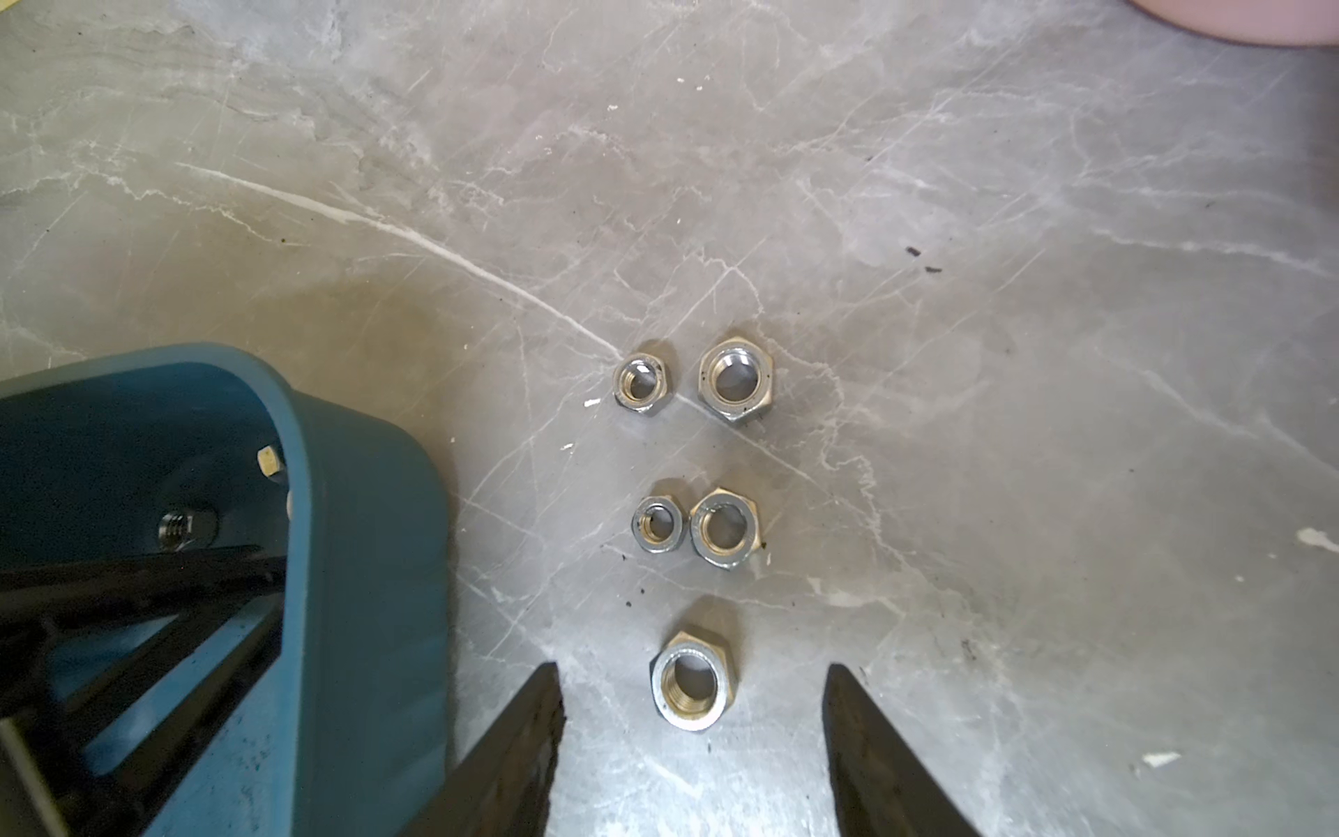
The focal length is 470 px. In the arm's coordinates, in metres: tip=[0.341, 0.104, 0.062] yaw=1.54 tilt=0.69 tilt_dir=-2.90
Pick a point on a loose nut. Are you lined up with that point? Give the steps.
Loose nut: at (690, 685)
Going straight down, the gripper lands at: (725, 627)
Gap right in the picture ≈ -0.011 m
Gap up in the picture ≈ -0.015 m
Picture right, in the arm's axes = (cos(yaw), sin(yaw)) = (cos(1.54), sin(1.54)) = (0.031, 1.000)
Picture up, in the arm's axes = (-sin(yaw), cos(yaw)) = (-1.000, 0.031)
Move = gap right × picture right + gap up × picture up = -0.011 × (0.031, 1.000) + (-0.015) × (-1.000, 0.031) = (0.015, -0.011) m
Goal = tip + move = (0.341, 0.104) + (0.015, -0.011) = (0.356, 0.093) m
Length of the move = √(0.015² + (-0.011)²) = 0.019 m
Lined up (within 0.02 m)? 0.019 < 0.02, so yes
